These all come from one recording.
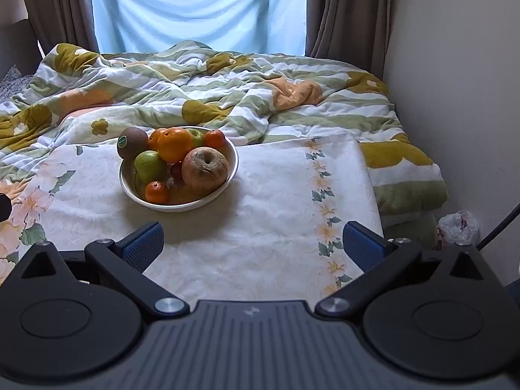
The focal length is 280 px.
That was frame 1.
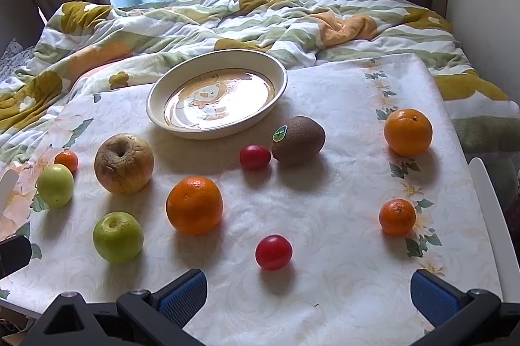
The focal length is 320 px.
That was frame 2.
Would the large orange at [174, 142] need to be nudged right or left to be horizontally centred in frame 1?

right

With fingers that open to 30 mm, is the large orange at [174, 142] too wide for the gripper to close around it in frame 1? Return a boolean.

true

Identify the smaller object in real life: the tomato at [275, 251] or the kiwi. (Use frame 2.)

the tomato

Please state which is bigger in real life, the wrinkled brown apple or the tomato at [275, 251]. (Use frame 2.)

the wrinkled brown apple

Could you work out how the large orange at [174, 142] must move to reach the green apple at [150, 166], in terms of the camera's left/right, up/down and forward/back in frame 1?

43 mm left, 36 mm down and 8 mm forward

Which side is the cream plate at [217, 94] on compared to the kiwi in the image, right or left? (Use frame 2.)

left

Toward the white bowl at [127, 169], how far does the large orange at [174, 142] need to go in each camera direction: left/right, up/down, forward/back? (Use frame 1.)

93 mm left, 42 mm down and 28 mm forward

